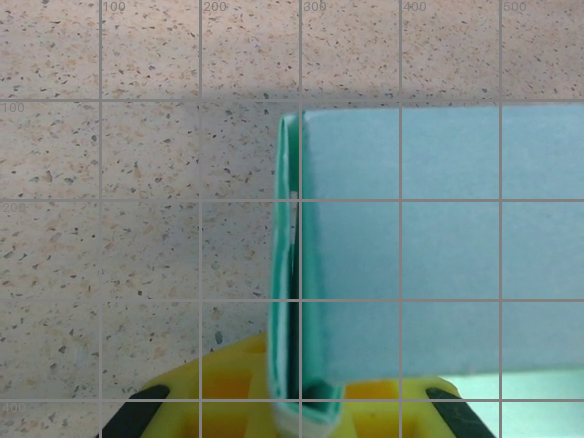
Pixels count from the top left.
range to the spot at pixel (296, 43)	23.9 centimeters.
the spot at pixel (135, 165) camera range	18.3 centimeters.
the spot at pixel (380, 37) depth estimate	26.1 centimeters.
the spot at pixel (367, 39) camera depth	25.6 centimeters.
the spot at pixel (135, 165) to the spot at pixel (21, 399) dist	11.1 centimeters.
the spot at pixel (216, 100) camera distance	20.8 centimeters.
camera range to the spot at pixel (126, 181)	17.9 centimeters.
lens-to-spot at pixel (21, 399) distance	13.9 centimeters.
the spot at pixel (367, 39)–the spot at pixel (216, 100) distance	12.6 centimeters.
